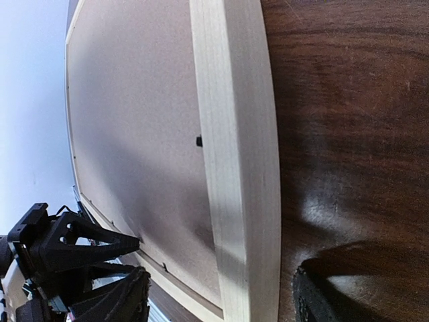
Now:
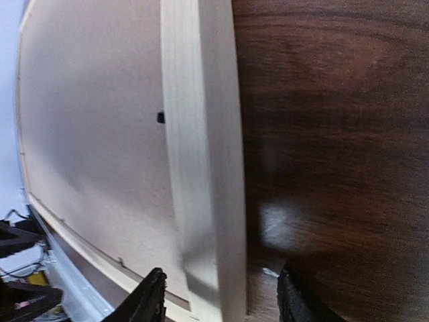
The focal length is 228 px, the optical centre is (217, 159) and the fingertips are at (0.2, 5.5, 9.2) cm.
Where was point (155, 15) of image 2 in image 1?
[189, 39]
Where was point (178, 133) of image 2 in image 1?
[215, 160]
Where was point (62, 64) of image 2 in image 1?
[106, 78]
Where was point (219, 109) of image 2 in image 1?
[254, 136]
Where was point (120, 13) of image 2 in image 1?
[156, 34]
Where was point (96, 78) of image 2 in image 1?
[139, 96]
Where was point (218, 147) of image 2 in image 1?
[253, 174]
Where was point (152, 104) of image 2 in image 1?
[191, 128]
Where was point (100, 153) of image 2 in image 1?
[145, 168]
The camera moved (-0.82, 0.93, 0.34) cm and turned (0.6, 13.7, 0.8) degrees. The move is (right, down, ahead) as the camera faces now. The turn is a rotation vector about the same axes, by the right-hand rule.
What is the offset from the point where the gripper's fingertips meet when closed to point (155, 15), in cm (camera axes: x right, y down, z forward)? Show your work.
In image 1: (189, 39)
Lens distortion: too large to triangulate
Depth by eye ~ 9.7 cm
Right of the camera ~ -3.1 cm
Down from the camera ~ -7.3 cm
Offset = (right, down, depth) - fingertips = (-3.1, -7.3, 9.7) - (0.2, 5.5, 9.2) = (-3.3, -12.8, 0.5) cm
Between the fingers? no
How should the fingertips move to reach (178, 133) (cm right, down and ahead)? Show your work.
In image 1: (215, 160)
Lens distortion: small
Without the rotation = (215, 160) rotated by (-0.6, -13.7, -0.8) degrees = (159, 163)
Disparity in y = 163 - 133 = 30 px
Pixels from centre = 163 - 159 = 4 px
Depth = (focal length * move down - pixels from centre * move ahead) / disparity = (228 * 0.93 - 4 * 0.34) / 30 = (212.04 - 1.36) / 30 = 210.68 / 30 = 7.0 cm
Right of the camera = (x - centre x) * depth / focal length = (178 - 217) * 7.0 / 228 = -1.2 cm
Down from the camera = (y - centre y) * depth / focal length = (133 - 159) * 7.0 / 228 = -0.8 cm
Offset = (right, down, depth) - fingertips = (-1.2, -0.8, 7.0) - (0.2, 5.5, 9.2) = (-1.4, -6.3, -2.2) cm
Between the fingers? no
